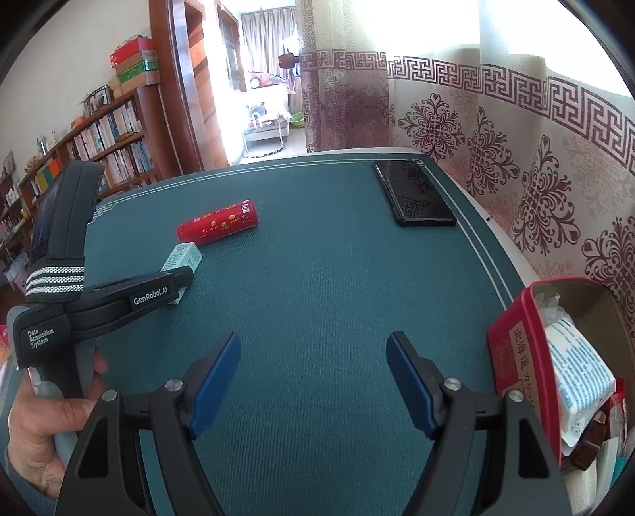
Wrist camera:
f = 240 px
Checking: how far is pixel column 170, row 227 from my camera right now (m)? Round it. Number only.
=> 0.30
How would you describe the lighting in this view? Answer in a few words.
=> Bright daylight, overexposed near the window
From the camera, how far is pixel column 368, row 220 (m)? Round it. Number only.
=> 0.27
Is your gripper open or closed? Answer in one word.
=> Open
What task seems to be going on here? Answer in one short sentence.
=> A person seems to be using a hand-held gripper to handle small items on a table.
What's the distance to the red tin @ column 515, row 349 from the camera position (m)? Round it. Number only.
=> 0.12
Which is nearer to us in this shot, pixel column 415, row 141 or pixel column 367, row 294?
=> pixel column 367, row 294
